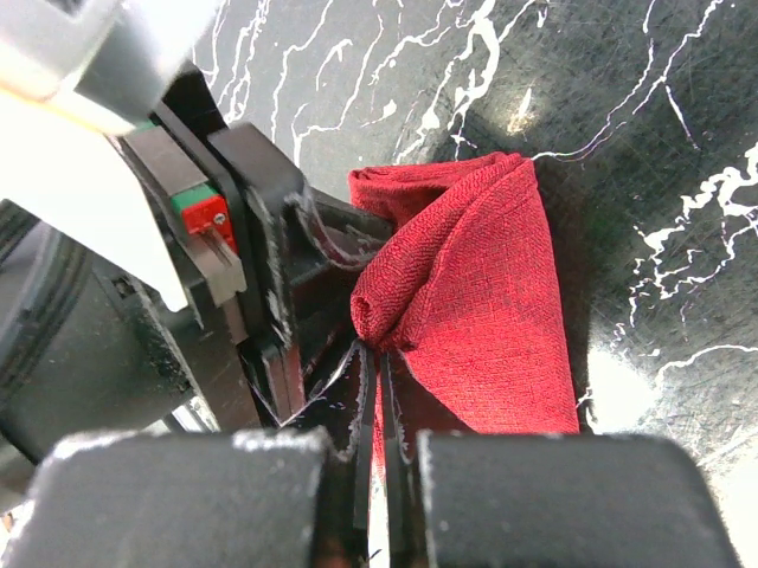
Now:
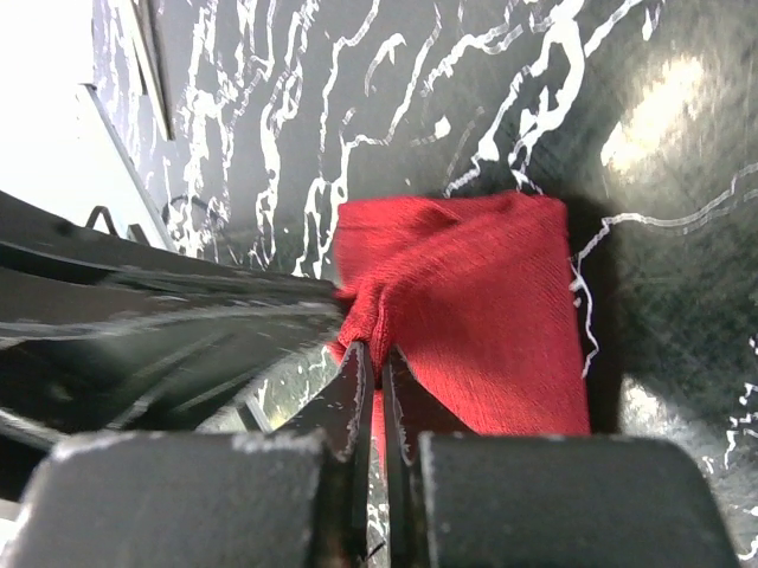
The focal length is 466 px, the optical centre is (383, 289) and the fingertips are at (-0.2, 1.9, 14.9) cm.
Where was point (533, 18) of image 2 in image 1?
[458, 19]
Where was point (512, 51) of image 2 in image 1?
[443, 43]
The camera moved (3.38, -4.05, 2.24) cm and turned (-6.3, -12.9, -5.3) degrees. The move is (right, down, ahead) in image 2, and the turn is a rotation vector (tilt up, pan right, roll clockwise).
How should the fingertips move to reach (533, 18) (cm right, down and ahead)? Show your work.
Match in image 1: (458, 19)
Lens distortion: small
Corrected for the turn = (458, 19) rotated by (6.3, 12.9, 5.3) degrees = (614, -64)
Disparity in y = -64 - 18 = -82 px
Pixels from centre = -64 - 289 = -353 px
Depth = (focal length * move down - pixels from centre * move ahead) / disparity = (466 * (-4.05) - (-353) * 2.24) / (-82) = (-1887.3 - (-790.72)) / (-82) = -1096.58 / (-82) = 13.4 cm
Right of the camera = (x - centre x) * depth / focal length = (533 - 383) * 13.4 / 466 = 4.3 cm
Down from the camera = (y - centre y) * depth / focal length = (18 - 289) * 13.4 / 466 = -7.8 cm
Offset = (right, down, depth) - fingertips = (4.3, -7.8, 13.4) - (-0.2, 1.9, 14.9) = (4.5, -9.7, -1.5) cm
Between the fingers? no
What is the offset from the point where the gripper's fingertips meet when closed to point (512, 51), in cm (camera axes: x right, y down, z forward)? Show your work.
Match in image 1: (443, 43)
Lens distortion: small
Corrected for the turn = (443, 43) rotated by (6.3, 12.9, 5.3) degrees = (592, -33)
Disparity in y = -33 - 51 = -84 px
Pixels from centre = -33 - 289 = -322 px
Depth = (focal length * move down - pixels from centre * move ahead) / disparity = (466 * (-4.05) - (-322) * 2.24) / (-84) = (-1887.3 - (-721.28)) / (-84) = -1166.02 / (-84) = 13.9 cm
Right of the camera = (x - centre x) * depth / focal length = (512 - 383) * 13.9 / 466 = 3.8 cm
Down from the camera = (y - centre y) * depth / focal length = (51 - 289) * 13.9 / 466 = -7.1 cm
Offset = (right, down, depth) - fingertips = (3.8, -7.1, 13.9) - (-0.2, 1.9, 14.9) = (4.0, -9.0, -1.0) cm
Between the fingers? no
